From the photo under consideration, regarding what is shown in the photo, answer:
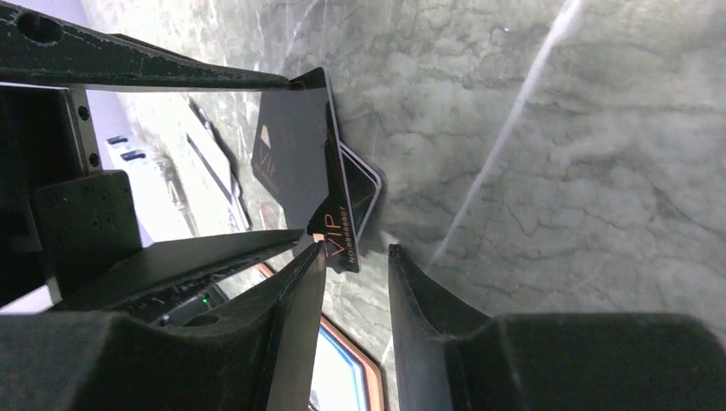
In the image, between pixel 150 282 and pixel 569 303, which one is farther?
pixel 150 282

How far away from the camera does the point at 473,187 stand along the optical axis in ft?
0.361

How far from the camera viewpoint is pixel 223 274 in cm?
15.1

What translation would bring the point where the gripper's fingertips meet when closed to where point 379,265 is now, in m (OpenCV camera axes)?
(0.010, 0.009, 0.017)

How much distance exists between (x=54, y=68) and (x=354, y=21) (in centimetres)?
9.0

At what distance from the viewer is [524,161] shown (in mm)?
94

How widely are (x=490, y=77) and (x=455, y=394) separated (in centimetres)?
7.5

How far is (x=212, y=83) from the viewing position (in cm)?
13.6

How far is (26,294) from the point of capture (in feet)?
0.448

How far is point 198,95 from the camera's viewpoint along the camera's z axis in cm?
27.7

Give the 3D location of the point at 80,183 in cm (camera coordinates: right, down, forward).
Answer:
(-11.5, -0.8, 14.6)

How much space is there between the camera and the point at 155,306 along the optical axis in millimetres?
136

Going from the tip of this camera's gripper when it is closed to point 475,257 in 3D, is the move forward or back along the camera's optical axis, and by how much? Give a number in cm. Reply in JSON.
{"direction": "back", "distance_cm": 3.0}

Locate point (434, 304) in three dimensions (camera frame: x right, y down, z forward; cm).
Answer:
(1.5, 2.3, 8.5)

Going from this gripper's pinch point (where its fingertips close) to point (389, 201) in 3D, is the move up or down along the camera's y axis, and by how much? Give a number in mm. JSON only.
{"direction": "up", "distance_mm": 19}

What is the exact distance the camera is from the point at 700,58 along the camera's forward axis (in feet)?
0.205

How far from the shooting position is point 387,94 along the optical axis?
123mm

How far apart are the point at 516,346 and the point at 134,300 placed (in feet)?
0.458

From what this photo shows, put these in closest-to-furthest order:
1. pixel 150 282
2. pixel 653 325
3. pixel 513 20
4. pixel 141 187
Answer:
pixel 653 325, pixel 513 20, pixel 150 282, pixel 141 187

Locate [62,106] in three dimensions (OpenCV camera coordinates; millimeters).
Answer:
(-124, -39, 148)

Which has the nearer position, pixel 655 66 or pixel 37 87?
pixel 655 66

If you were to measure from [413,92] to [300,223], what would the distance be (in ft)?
0.333

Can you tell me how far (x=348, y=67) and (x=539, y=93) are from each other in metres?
0.071

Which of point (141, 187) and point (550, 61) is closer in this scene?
point (550, 61)

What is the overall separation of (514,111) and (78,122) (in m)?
0.169

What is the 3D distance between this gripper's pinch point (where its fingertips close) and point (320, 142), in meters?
0.047

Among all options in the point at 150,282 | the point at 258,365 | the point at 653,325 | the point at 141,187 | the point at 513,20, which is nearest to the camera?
the point at 653,325
